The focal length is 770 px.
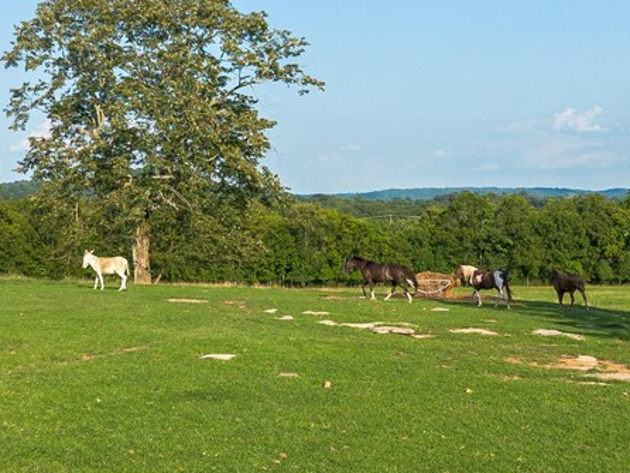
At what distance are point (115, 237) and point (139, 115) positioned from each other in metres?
7.72

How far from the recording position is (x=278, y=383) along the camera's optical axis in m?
13.9

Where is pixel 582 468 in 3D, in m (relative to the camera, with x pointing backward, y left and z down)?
(-9.57, -3.34, 2.89)

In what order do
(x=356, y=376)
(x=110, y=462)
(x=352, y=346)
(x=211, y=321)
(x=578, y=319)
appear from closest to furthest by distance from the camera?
(x=110, y=462)
(x=356, y=376)
(x=352, y=346)
(x=211, y=321)
(x=578, y=319)

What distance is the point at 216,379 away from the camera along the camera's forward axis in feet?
46.3

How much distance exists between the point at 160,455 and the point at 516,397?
665 centimetres

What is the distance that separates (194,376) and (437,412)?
15.3 feet

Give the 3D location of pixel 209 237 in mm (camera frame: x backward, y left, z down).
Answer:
(-39456, 5316, 70)

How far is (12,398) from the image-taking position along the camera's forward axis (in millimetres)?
12109

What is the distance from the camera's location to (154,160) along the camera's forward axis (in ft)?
121

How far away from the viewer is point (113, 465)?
9.17 metres

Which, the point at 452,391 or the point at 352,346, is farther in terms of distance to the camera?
the point at 352,346

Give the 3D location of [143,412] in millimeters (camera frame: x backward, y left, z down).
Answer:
(-11559, 2526, 2603)

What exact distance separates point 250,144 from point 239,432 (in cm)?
2868

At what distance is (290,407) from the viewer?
1224cm

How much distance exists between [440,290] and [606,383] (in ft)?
68.3

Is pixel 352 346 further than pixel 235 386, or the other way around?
pixel 352 346

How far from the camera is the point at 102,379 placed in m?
13.7

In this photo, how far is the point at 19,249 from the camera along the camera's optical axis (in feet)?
248

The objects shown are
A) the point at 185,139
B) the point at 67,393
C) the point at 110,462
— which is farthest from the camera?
the point at 185,139

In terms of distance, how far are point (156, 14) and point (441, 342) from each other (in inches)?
996

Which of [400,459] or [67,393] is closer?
[400,459]

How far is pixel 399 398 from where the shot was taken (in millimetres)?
13067
